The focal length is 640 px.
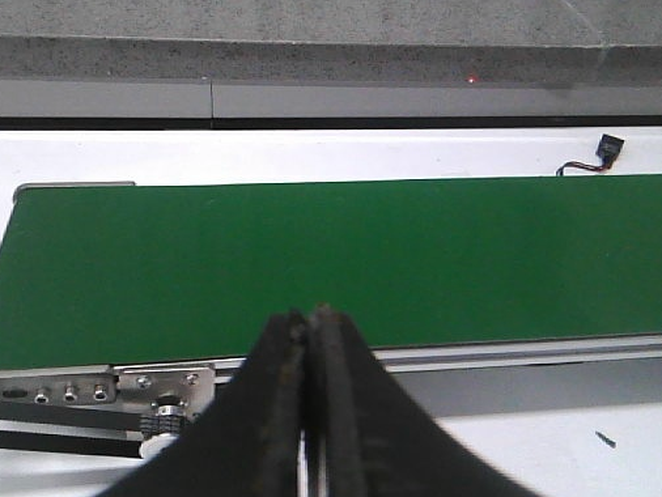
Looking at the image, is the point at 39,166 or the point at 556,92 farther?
the point at 556,92

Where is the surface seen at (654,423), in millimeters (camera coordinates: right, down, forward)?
(204, 109, 424)

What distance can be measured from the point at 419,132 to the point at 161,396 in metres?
0.402

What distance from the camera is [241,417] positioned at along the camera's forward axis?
77 millimetres

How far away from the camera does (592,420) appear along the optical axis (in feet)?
1.381

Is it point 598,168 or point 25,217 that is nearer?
point 25,217

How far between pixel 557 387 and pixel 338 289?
0.167 metres

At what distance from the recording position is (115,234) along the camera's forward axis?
0.402 m

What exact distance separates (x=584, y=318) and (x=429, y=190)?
0.449ft

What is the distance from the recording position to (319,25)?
1.940 feet

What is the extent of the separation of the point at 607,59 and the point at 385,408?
2.082ft

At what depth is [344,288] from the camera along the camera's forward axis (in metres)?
0.388

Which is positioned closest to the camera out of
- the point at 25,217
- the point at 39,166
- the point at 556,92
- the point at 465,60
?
the point at 25,217

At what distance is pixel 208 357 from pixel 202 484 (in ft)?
0.937

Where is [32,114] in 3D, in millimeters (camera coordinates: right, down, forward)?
(-280, -125, 588)

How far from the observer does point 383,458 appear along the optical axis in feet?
0.225

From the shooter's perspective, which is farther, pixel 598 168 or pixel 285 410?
pixel 598 168

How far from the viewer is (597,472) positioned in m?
0.395

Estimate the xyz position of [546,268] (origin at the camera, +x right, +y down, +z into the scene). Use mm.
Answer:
(136, 12, 416)

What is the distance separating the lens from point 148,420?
335 millimetres

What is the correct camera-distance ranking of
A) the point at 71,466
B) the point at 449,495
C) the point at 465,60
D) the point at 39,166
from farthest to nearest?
the point at 465,60 > the point at 39,166 > the point at 71,466 > the point at 449,495

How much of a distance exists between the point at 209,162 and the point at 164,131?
68 mm

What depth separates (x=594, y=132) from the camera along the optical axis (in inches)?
26.70
